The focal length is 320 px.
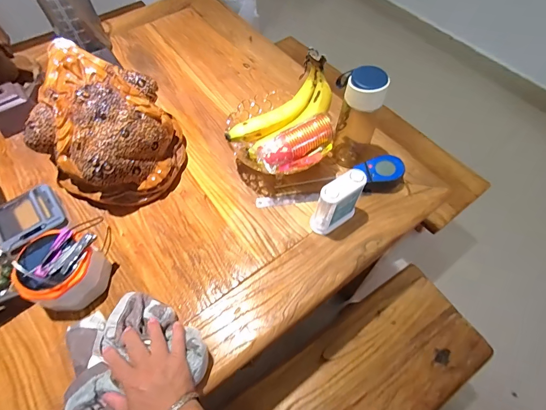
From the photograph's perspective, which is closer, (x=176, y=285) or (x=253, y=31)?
(x=176, y=285)

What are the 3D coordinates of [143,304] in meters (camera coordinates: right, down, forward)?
(-0.202, 0.155, 0.498)

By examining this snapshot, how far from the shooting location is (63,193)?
63.0 cm

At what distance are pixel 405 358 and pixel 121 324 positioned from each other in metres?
0.621

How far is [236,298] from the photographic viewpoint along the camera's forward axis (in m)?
0.527

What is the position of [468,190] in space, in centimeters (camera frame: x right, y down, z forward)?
(59.1, -4.4, 96.8)

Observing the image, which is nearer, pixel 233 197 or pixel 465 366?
pixel 233 197

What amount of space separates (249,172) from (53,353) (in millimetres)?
440

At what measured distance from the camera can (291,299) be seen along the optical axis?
520mm

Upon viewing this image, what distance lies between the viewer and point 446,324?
77.9 centimetres

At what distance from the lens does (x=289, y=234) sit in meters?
0.578

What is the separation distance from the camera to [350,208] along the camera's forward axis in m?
0.556

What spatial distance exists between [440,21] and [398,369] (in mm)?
2566

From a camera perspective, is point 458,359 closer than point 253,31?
Yes

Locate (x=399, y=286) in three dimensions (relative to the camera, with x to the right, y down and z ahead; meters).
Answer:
(0.328, 0.211, 0.827)

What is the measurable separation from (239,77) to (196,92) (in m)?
0.112

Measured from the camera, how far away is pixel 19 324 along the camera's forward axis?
50.2 cm

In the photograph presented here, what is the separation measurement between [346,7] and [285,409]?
8.948 feet

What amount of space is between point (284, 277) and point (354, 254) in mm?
129

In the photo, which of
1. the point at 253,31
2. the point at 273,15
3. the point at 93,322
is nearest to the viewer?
the point at 93,322

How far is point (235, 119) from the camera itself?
24.54 inches

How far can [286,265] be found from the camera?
550 millimetres

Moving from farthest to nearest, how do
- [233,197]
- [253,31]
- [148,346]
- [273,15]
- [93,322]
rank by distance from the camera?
[273,15], [253,31], [233,197], [93,322], [148,346]
